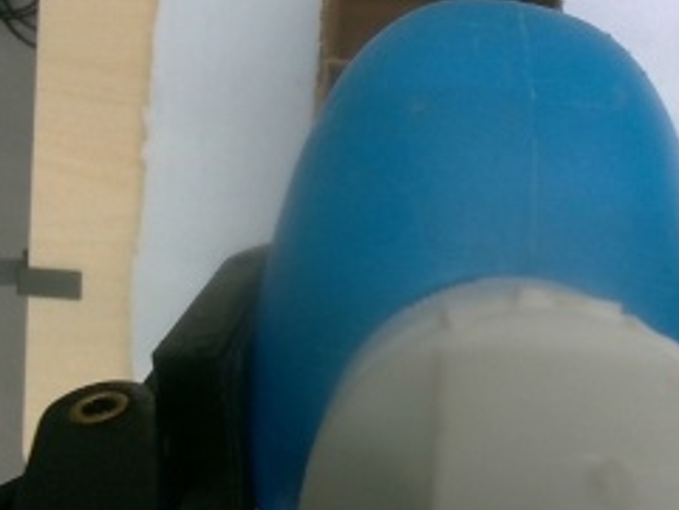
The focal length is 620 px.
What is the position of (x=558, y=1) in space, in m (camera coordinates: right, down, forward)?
(0.093, -0.107, 0.249)

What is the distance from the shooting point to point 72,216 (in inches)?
17.99

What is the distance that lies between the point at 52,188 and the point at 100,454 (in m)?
0.43

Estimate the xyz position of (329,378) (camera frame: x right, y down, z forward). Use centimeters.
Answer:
(-0.1, 1.5, 7.6)

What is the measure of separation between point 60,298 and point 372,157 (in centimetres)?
43.8

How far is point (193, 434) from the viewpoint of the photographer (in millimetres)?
80

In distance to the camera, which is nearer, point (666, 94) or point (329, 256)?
point (329, 256)

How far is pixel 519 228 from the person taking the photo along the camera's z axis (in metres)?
0.07

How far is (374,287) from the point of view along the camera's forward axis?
0.244ft

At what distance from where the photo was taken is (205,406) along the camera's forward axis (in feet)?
0.26

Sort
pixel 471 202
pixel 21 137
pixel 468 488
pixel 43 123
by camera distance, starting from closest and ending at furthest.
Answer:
1. pixel 468 488
2. pixel 471 202
3. pixel 43 123
4. pixel 21 137

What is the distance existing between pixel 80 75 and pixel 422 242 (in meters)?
0.43

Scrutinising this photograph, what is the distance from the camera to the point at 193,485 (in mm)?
82

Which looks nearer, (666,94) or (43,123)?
(666,94)

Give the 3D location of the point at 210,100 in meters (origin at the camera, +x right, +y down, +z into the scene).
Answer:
(-0.087, -0.106, 0.429)

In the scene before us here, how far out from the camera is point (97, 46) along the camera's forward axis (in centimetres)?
43.9

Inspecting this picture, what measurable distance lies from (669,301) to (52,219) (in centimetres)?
45.6

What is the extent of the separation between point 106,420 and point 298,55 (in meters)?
0.38

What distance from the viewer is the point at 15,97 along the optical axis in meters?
1.08

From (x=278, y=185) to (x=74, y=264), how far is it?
0.525 feet

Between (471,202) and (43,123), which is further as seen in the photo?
(43,123)

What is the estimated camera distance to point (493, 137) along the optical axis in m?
0.08

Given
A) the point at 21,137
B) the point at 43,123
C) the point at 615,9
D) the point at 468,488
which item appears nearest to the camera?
the point at 468,488
